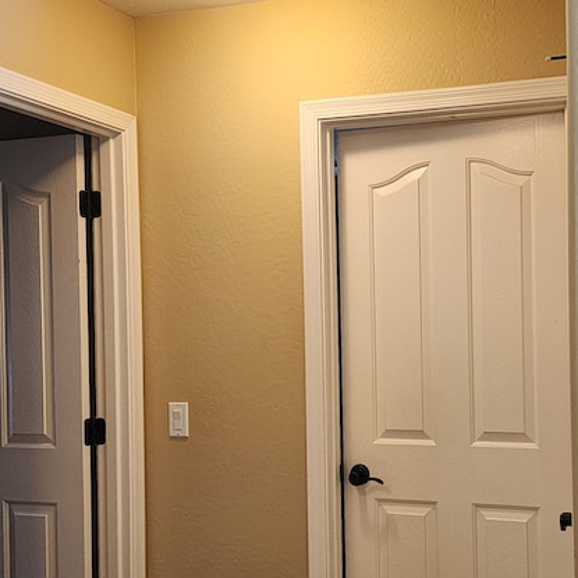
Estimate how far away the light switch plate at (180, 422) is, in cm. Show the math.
Opposite edges: (178, 402), (178, 438)
Physical size ≈ 12.1 cm
Size in pixels = 438 - 402 = 36 px
Focal length ≈ 950 px
Distance from the camera = focal length * physical size / size in pixels = 950 * 12.1 / 36 = 319.3 cm
